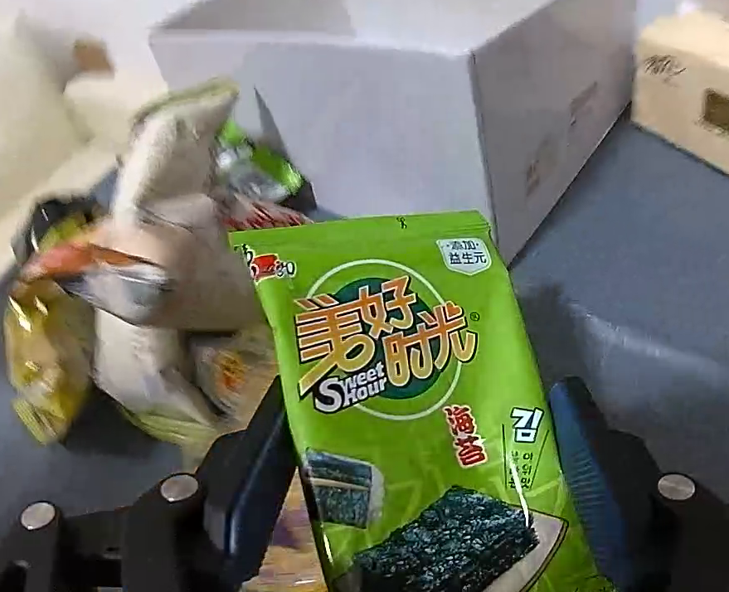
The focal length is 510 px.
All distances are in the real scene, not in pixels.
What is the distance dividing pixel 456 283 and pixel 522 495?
0.052 m

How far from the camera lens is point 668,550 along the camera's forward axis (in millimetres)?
61

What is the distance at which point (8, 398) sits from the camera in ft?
0.919

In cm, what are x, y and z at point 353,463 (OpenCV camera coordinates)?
(-0.3, 3.3, 9.8)

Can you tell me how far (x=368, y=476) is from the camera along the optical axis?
97 mm

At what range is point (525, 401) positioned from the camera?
0.349 feet

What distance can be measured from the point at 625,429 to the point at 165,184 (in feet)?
0.766

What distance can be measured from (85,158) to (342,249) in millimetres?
1275

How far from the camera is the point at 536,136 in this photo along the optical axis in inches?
8.75

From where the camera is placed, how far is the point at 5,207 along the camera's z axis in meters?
1.072

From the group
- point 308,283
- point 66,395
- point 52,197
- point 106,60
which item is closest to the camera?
point 308,283

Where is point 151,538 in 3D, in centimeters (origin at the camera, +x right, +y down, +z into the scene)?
(-3.4, 3.8, 6.8)

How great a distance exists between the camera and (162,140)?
0.237 meters

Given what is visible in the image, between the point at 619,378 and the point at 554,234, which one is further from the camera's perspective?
the point at 554,234

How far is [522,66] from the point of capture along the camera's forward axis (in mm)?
191

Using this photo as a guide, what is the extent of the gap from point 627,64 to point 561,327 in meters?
0.199

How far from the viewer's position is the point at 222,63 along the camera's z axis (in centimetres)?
25.9

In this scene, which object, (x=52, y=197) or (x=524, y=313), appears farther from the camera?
(x=52, y=197)

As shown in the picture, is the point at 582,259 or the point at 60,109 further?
the point at 60,109

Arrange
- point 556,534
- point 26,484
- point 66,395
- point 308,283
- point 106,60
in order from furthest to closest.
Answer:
point 106,60, point 26,484, point 66,395, point 308,283, point 556,534

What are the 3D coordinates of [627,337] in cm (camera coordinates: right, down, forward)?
(11.5, 2.0, 20.3)

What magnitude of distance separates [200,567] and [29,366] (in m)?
0.194

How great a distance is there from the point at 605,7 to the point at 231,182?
0.243 m
